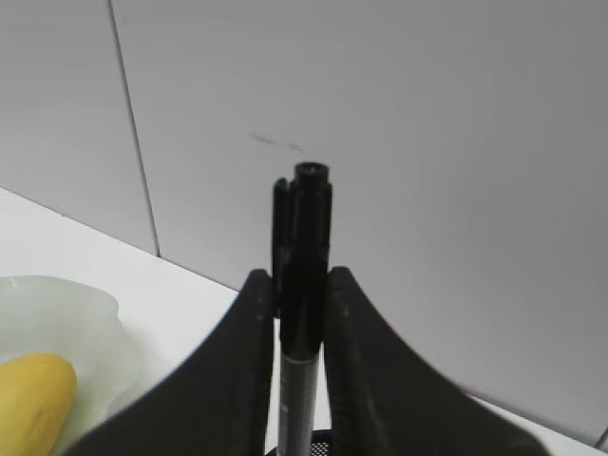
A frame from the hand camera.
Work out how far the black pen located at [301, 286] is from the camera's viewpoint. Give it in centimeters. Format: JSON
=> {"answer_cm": 10.9}
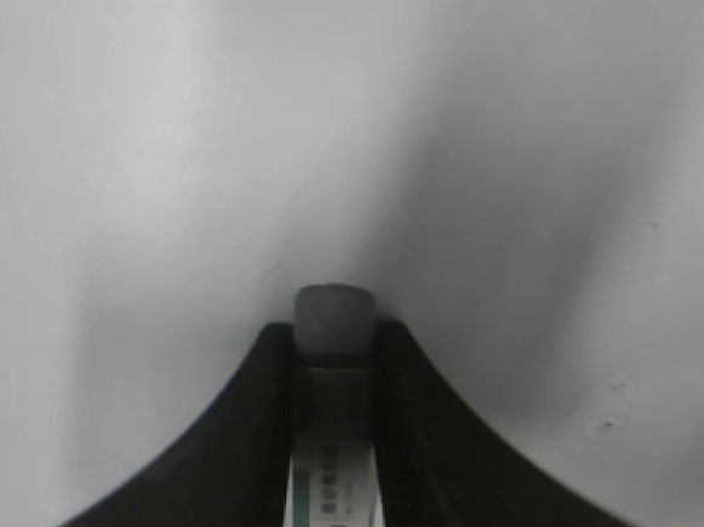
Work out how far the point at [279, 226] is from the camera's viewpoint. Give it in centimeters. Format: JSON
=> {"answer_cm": 10.4}
